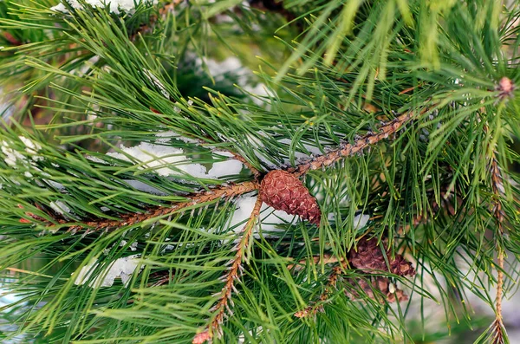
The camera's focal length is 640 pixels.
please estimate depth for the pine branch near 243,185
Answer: ~0.401 m
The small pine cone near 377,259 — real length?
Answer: ~0.046 m
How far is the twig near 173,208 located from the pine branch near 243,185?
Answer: ~0.047 m
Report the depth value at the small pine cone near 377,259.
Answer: ~0.438 m
